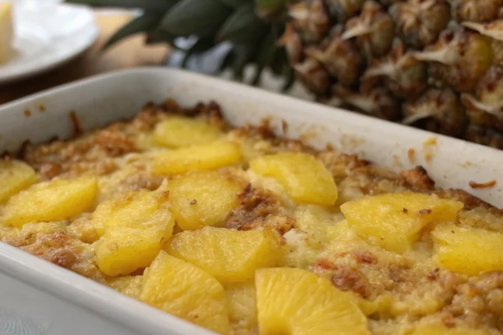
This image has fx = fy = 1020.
The distance from the camera to point (95, 160) comes out to 469 mm.
The pineapple chunk @ (398, 216) sits 400 mm from the camera.
The estimated depth of point (118, 269) from the camera is 387 mm.
From the viewpoint of this photo, point (416, 287) is 373 mm away.
